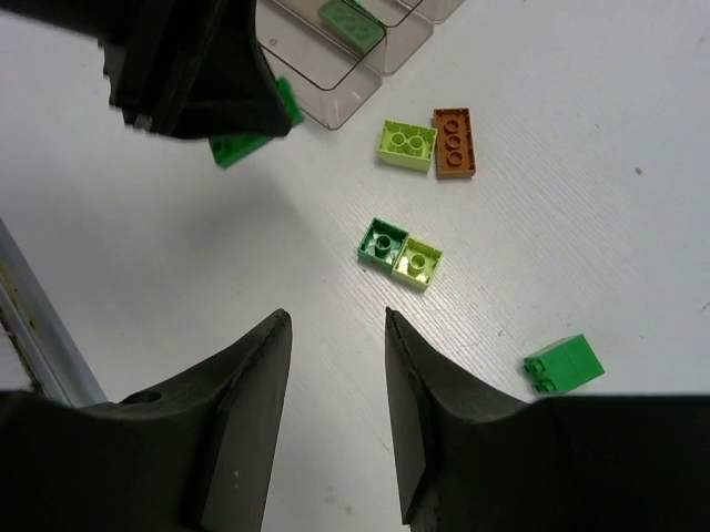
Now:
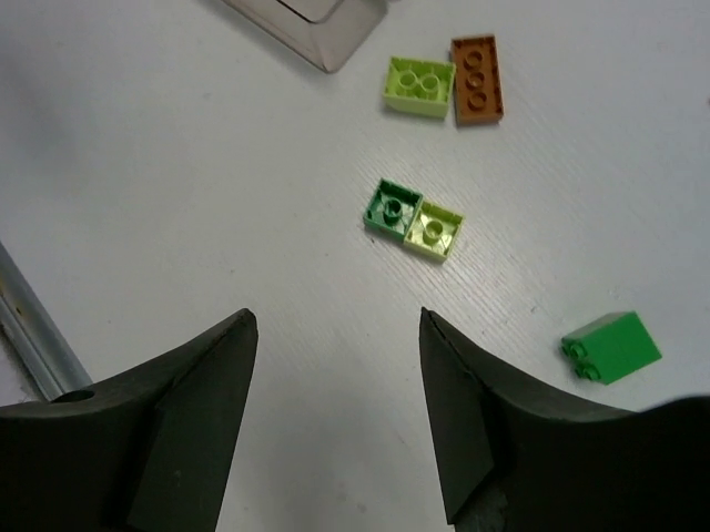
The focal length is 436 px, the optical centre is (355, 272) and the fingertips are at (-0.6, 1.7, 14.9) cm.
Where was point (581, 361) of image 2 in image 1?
[540, 377]
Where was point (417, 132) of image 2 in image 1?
[404, 182]
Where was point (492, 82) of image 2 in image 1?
[466, 145]
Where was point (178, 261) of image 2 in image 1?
[190, 281]
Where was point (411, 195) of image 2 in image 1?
[398, 233]
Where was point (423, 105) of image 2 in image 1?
[410, 160]
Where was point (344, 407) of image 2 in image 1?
[334, 416]
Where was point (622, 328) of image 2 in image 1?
[573, 348]
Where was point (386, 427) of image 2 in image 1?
[371, 434]
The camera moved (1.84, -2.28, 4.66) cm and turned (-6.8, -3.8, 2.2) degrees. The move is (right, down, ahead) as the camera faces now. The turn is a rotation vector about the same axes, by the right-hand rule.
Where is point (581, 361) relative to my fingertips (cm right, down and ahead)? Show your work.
Match in image 1: (540, 377)
Lens distortion: small
With the camera's turn undone = (540, 377) rotated by (6.8, 3.8, -2.2) degrees = (574, 318)
Parallax in y = 318 - 361 = -43 px
Pixels from centre = 318 - 272 = 46 px
Depth = (focal length * move down - pixels from centre * move ahead) / parallax = (436 * (-2.28) - 46 * 4.66) / (-43) = (-994.08 - 214.36) / (-43) = -1208.44 / (-43) = 28.1 cm
Right of the camera ~ 14.8 cm
Down from the camera ~ 5.8 cm
Offset = (right, down, depth) - fingertips = (14.8, 5.8, 28.1) - (-0.6, 1.7, 14.9) = (15.4, 4.1, 13.2) cm
Between the fingers? no
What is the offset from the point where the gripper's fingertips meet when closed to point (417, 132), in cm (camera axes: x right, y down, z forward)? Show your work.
Match in image 1: (404, 182)
Lens distortion: small
With the camera's turn undone = (404, 182) rotated by (6.8, 3.8, -2.2) degrees = (431, 123)
Parallax in x = 431 - 417 = 14 px
Pixels from centre = 431 - 355 = 76 px
Depth = (focal length * move right - pixels from centre * move ahead) / parallax = (436 * 1.84 - 76 * 4.66) / 14 = (802.24 - 354.16) / 14 = 448.08 / 14 = 32.0 cm
Right of the camera = (x - centre x) * depth / focal length = (417 - 355) * 32.0 / 436 = 4.6 cm
Down from the camera = (y - centre y) * depth / focal length = (132 - 272) * 32.0 / 436 = -10.3 cm
Offset = (right, down, depth) - fingertips = (4.6, -10.3, 32.0) - (-0.6, 1.7, 14.9) = (5.2, -12.0, 17.1) cm
Between the fingers? no
